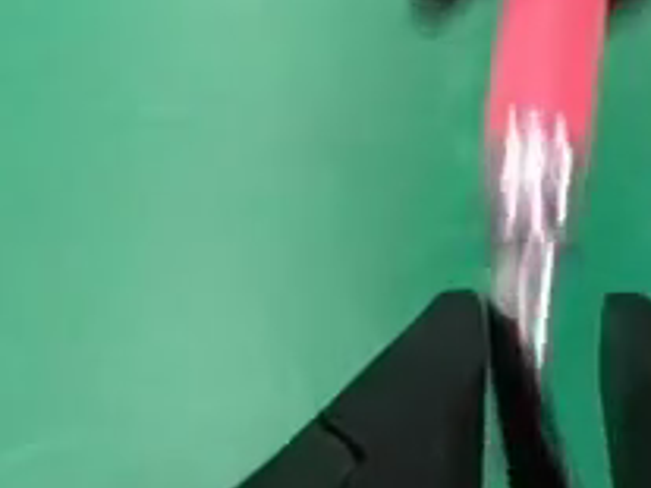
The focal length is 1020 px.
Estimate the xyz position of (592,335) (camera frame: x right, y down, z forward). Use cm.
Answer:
(5.0, 1.7, 18.7)

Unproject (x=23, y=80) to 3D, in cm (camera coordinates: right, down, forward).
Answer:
(-5.8, -3.2, 20.4)

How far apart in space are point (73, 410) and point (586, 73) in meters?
0.12

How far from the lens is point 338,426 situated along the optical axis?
76 millimetres

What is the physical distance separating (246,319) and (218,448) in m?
0.02

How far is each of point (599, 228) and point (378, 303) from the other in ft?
0.15

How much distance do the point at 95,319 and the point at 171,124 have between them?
0.04 m

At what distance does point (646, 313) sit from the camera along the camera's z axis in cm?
9.8

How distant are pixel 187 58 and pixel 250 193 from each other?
3.1 cm

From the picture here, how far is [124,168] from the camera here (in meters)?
0.20

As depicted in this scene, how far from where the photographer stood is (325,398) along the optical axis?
18.7 centimetres

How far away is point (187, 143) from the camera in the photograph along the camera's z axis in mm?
200

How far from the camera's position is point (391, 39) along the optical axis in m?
0.20

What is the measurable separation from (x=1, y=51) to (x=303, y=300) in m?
0.08

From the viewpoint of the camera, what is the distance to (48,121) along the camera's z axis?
0.663 feet

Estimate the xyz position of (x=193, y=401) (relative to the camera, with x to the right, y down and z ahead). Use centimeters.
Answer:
(-2.3, 2.8, 18.8)

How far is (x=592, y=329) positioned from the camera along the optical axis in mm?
188

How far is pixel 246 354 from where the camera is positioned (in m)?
0.19
